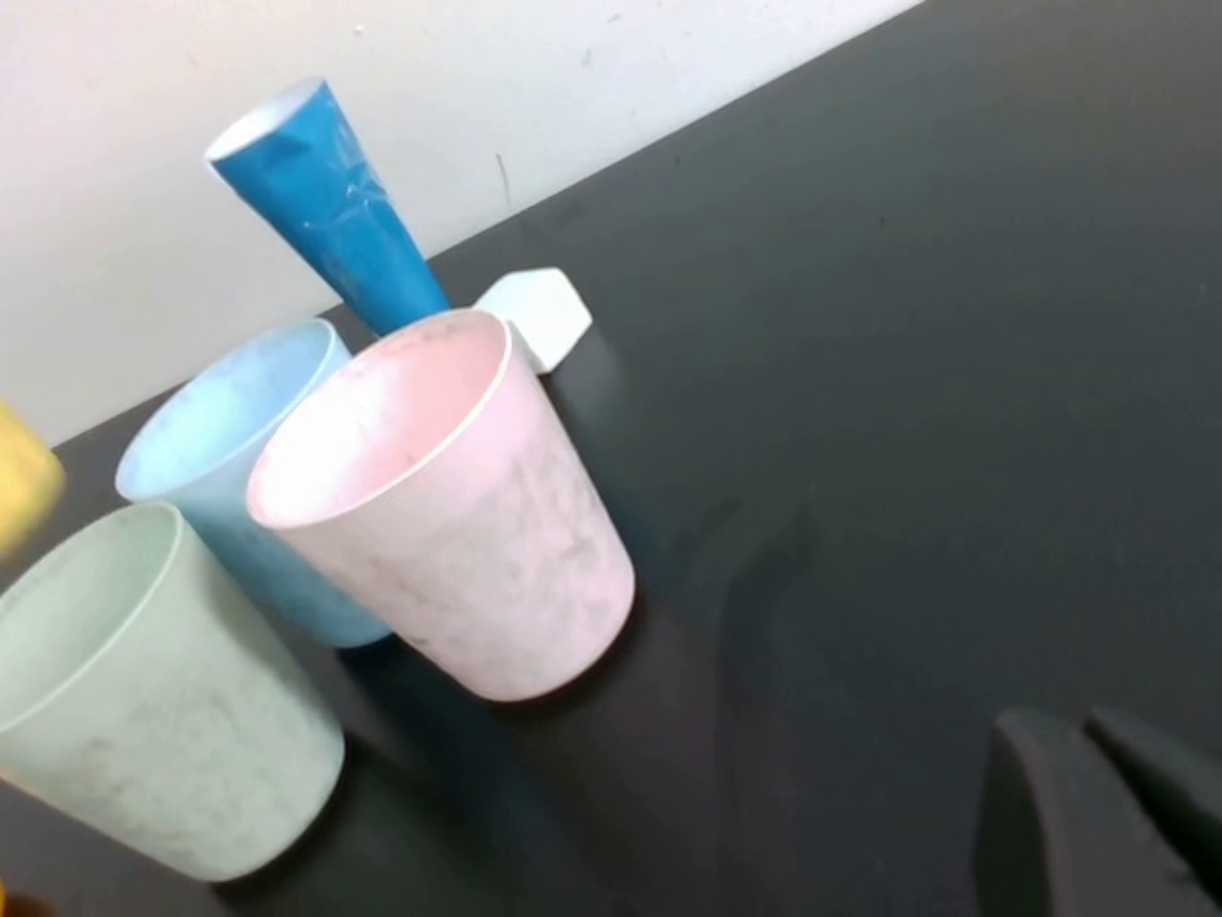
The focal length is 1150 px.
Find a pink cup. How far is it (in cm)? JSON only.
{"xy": [449, 509], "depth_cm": 22.3}
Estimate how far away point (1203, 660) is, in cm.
19.1
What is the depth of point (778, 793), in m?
0.21
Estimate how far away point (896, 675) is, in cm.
21.9
